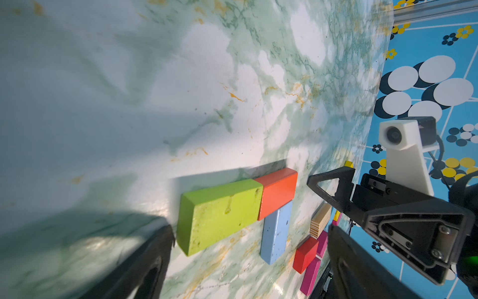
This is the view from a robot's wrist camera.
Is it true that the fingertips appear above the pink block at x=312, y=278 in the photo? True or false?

true

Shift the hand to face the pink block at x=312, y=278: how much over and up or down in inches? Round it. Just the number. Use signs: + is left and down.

[-5, 11]

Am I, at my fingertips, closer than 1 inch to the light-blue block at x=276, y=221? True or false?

false

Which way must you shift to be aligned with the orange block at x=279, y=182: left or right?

right

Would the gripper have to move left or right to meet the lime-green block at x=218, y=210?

left

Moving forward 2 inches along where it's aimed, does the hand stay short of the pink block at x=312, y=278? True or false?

true

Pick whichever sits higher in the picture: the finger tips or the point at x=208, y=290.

the finger tips

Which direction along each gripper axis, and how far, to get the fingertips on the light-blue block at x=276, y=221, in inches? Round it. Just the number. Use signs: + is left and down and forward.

[-1, 2, 2]

